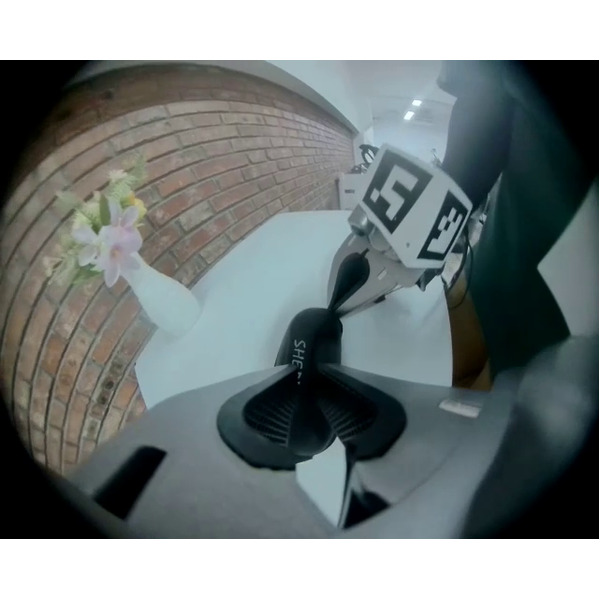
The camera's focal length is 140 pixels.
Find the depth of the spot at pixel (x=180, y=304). 23.1 cm.
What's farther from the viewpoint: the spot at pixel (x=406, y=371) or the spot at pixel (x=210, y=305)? The spot at pixel (x=210, y=305).
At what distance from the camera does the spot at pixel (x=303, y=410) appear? 9.7 cm.
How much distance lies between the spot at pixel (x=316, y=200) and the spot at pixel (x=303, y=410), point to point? 118.6 cm.
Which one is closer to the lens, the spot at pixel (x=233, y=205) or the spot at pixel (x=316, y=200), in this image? The spot at pixel (x=233, y=205).
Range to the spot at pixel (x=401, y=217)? 8.0 cm.
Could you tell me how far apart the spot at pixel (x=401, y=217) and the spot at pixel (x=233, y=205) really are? 54.3 cm.
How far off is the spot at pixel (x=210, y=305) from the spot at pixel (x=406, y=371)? 38.6 cm.
